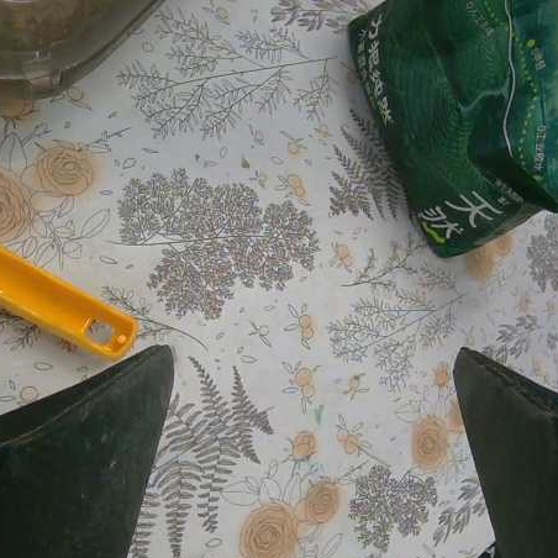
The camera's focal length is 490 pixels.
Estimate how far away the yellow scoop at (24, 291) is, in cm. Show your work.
True span: about 2.2 cm
Opposite edges: (13, 312), (37, 268)
Apparent span = sqrt((37 - 13)^2 + (312 - 268)^2) = 50 px
Depth = focal length * true span / apparent span = 490 * 2.2 / 50 = 21.6 cm
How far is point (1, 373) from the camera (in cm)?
22.6
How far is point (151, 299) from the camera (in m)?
0.27
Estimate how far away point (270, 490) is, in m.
0.30
